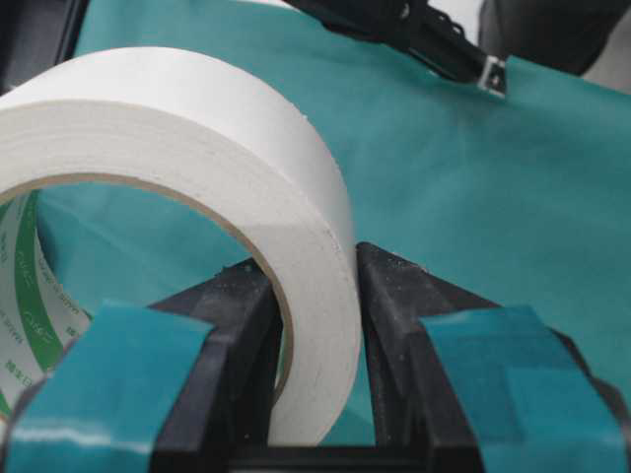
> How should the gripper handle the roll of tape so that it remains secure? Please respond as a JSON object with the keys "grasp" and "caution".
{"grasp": "Hold the wall of the roll with one finger inside the opening and the other against the outer surface.", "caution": "Keep a steady, moderate grip so that the roll neither slips nor swings while being moved."}
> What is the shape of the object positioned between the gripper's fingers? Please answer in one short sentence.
It is ring-shaped, with a wide circular opening through its center.
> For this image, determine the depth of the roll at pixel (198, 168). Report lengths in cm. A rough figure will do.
11cm.
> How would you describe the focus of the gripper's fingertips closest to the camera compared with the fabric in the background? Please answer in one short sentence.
The nearest parts of the fingertips appear noticeably blurred, whereas the fabric is comparatively clearer.
